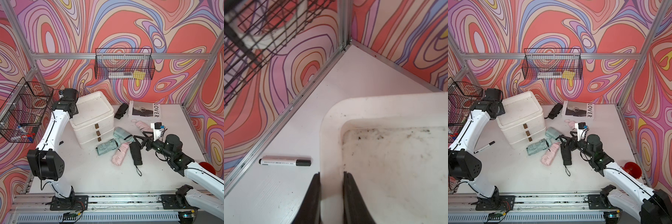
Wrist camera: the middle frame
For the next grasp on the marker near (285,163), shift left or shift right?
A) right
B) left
B
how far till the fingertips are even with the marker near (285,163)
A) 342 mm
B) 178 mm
B
